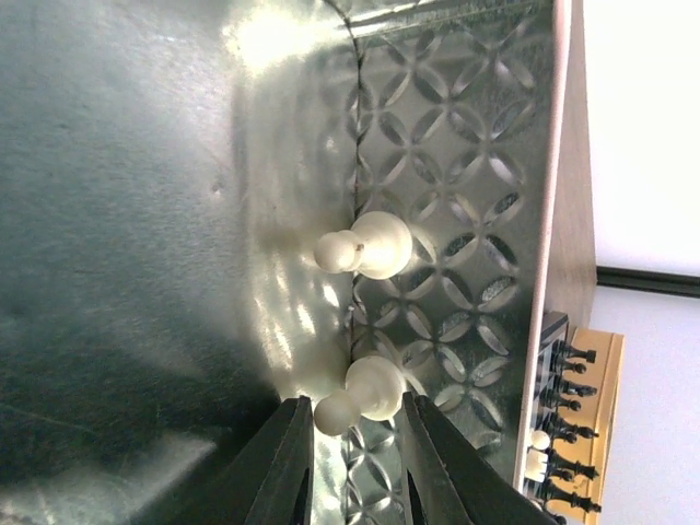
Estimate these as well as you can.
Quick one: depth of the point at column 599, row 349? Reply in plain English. The scene depth at the point at column 599, row 349 is 54.3 centimetres.
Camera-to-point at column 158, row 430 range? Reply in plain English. The point at column 158, row 430 has a depth from the camera of 7.1 centimetres.
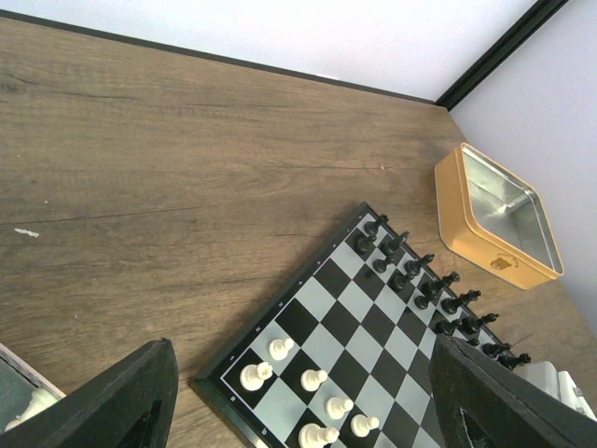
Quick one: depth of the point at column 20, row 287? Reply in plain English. The scene depth at the point at column 20, row 287 is 24.1 centimetres.
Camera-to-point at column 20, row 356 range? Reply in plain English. The point at column 20, row 356 has a depth from the camera of 22.3 centimetres.
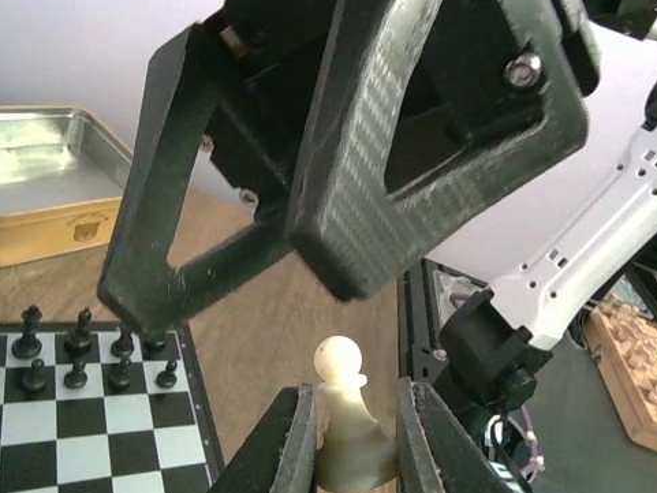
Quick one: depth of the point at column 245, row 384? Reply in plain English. The scene depth at the point at column 245, row 384 is 48.9 centimetres.
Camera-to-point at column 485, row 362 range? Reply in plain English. The point at column 485, row 362 has a depth from the camera of 44.6 centimetres.
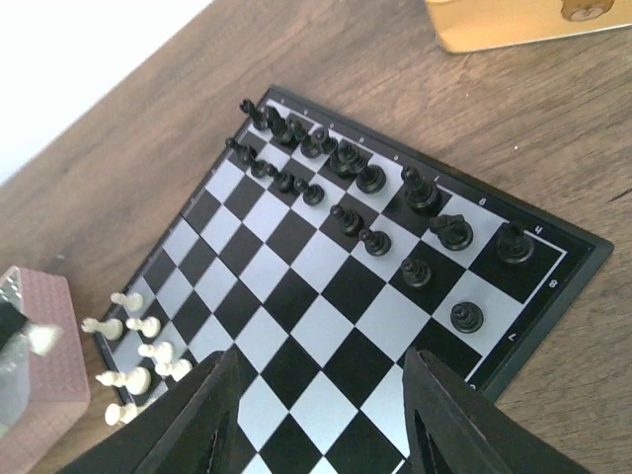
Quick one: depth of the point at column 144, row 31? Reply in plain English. The scene depth at the point at column 144, row 31 is 53.1 centimetres.
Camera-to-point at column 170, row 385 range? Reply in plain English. The point at column 170, row 385 has a depth from the camera of 28.1 centimetres.
